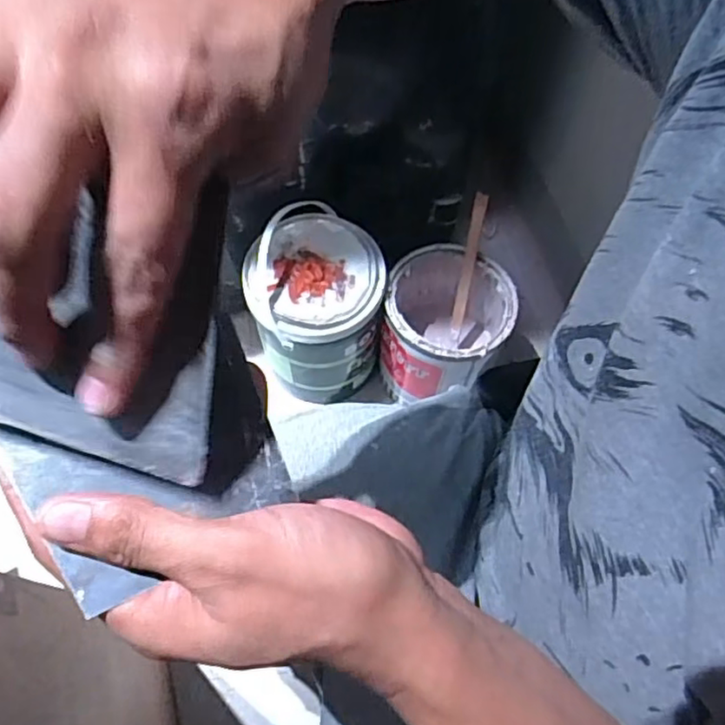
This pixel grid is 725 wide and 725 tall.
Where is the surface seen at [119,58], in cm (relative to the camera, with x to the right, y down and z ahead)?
(-6.0, -7.5, 16.4)

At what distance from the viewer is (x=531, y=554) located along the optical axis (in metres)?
0.37

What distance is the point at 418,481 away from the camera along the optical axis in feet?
1.47

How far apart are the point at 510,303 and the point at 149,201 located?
654 millimetres

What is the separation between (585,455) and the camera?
33.2cm

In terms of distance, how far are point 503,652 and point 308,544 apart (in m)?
0.09

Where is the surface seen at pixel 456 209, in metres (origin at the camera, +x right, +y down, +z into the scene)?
(0.134, -0.216, 0.922)

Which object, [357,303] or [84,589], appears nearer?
[84,589]

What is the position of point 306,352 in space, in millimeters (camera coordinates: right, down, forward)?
(-68, -11, 783)

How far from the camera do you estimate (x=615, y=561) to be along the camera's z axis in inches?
12.91

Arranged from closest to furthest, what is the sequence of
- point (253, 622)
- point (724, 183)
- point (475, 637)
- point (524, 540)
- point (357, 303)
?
point (253, 622) → point (475, 637) → point (724, 183) → point (524, 540) → point (357, 303)

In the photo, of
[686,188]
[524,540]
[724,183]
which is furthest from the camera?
[524,540]

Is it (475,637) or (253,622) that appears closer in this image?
(253,622)

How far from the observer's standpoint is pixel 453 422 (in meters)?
0.50

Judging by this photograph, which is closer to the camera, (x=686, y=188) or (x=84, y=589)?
(x=84, y=589)

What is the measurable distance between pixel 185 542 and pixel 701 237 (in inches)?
9.41

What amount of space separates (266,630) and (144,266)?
115 millimetres

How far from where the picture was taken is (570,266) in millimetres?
984

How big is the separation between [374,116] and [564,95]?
9.09 inches

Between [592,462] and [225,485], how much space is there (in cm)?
19.5

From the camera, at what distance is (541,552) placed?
368mm

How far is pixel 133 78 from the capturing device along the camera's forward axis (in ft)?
0.54

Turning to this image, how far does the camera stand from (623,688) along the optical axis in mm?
324
